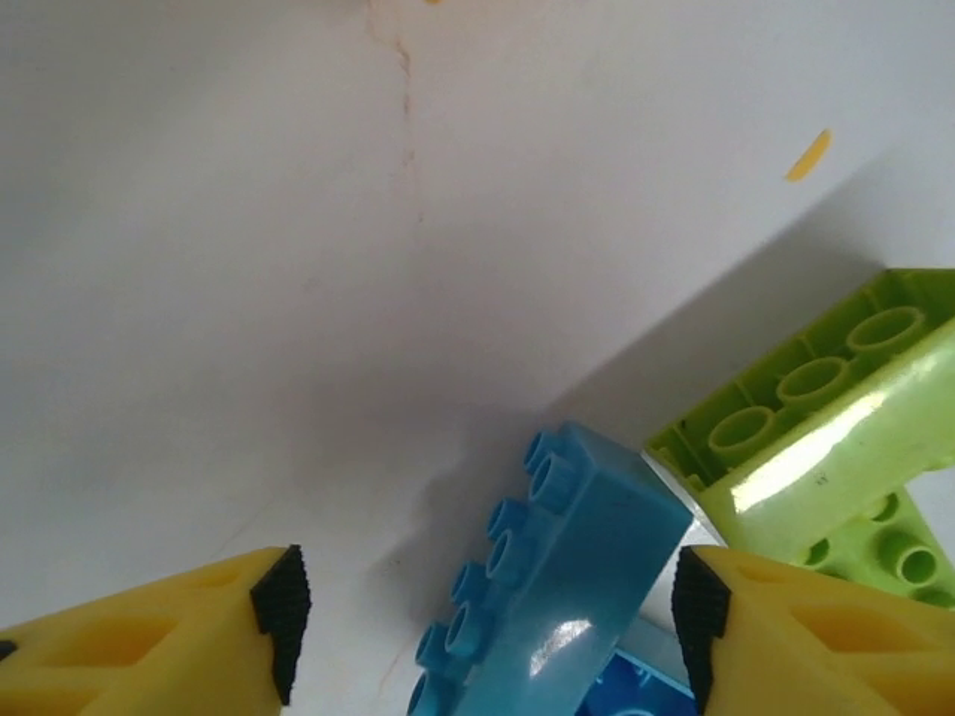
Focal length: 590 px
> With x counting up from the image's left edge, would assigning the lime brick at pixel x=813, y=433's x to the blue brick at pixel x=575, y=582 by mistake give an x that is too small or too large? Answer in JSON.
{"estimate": "too large"}
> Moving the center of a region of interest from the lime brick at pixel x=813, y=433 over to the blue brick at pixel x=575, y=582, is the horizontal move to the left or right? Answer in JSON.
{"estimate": "left"}
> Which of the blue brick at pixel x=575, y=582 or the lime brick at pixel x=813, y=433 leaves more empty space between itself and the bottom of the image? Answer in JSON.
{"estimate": "the lime brick"}
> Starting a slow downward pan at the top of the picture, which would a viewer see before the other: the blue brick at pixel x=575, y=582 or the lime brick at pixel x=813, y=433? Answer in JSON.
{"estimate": "the lime brick"}
